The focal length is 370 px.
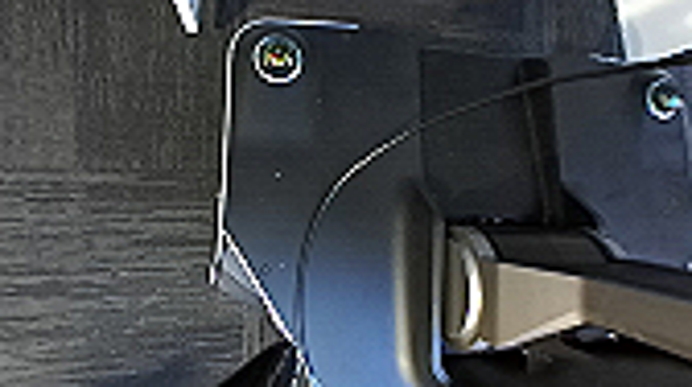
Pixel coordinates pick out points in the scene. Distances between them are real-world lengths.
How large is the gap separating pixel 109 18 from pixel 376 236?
23.51 inches

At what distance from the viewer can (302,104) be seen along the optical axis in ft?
1.378

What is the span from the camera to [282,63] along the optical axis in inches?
16.28

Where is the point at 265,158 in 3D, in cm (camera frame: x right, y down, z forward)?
(-8.2, -4.9, 40.3)

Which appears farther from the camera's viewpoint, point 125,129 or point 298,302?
point 125,129

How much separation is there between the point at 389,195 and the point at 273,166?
135 mm

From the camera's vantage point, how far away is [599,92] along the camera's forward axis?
518mm

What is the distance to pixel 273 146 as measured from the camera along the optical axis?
0.407 m

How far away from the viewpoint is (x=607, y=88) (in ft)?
1.711

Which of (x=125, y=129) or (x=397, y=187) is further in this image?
(x=125, y=129)

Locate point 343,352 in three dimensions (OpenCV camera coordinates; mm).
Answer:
(3, 159, 394)

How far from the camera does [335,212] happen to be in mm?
412

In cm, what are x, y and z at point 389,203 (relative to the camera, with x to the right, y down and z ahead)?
(5.5, 0.0, 42.6)

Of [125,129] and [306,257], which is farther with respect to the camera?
[125,129]

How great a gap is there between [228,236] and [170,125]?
0.364m

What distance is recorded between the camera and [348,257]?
408 mm

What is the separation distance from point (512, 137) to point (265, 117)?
0.340 metres

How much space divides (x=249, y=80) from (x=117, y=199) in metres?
0.379

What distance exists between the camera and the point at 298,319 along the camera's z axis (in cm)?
39.0

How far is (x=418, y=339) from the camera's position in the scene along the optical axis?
1.289 feet

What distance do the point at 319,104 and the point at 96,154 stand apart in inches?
17.17
